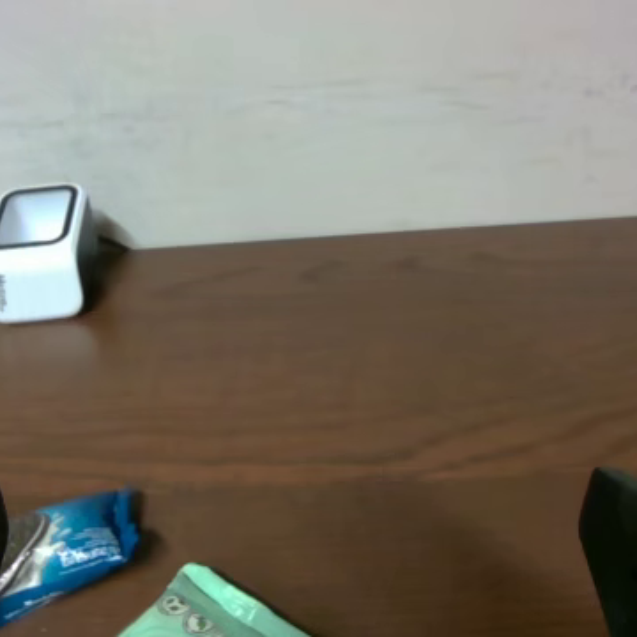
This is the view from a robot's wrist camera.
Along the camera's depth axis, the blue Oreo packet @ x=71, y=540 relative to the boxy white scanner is closer.
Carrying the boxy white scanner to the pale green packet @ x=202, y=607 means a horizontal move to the right in the frame.
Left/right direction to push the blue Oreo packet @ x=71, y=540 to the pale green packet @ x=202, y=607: right.
